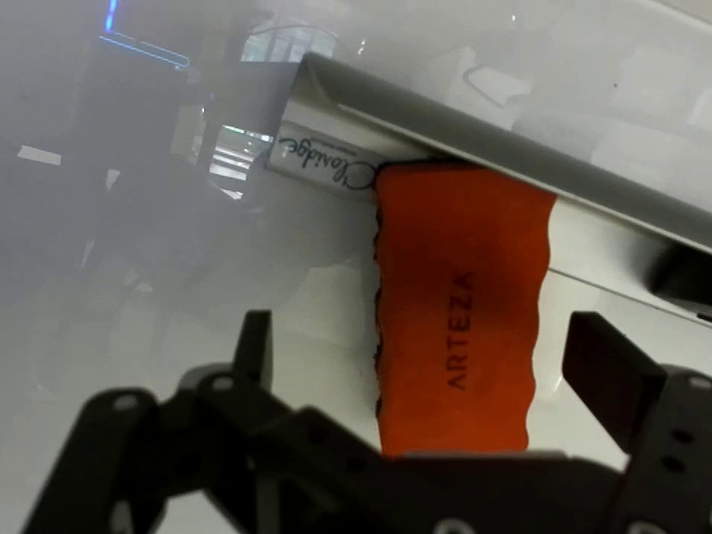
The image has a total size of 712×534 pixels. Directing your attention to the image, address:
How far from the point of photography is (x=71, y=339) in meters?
0.208

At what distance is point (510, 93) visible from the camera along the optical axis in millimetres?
197

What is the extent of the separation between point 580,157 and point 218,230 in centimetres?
13.6

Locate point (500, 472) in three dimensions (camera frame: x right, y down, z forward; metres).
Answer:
(0.024, 0.035, 0.094)

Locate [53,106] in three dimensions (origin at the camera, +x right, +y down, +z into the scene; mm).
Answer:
(-102, -55, 178)

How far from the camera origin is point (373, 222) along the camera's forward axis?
203 millimetres

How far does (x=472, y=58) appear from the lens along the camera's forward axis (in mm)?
191

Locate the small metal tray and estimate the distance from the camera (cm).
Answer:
[429,122], 13.8 cm

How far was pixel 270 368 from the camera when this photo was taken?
5.79 inches

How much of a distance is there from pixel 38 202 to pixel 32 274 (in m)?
0.029

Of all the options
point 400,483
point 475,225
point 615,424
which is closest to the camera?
point 400,483

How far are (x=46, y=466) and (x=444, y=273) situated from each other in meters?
0.190

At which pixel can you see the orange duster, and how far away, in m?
(463, 297), 0.183 m

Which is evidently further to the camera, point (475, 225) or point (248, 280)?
point (248, 280)

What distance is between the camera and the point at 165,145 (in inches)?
7.32

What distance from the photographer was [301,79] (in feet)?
0.563

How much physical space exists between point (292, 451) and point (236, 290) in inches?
5.03

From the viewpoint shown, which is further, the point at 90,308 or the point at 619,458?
the point at 619,458

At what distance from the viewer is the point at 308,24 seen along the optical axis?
0.179 metres

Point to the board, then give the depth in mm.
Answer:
[169,259], 201 mm
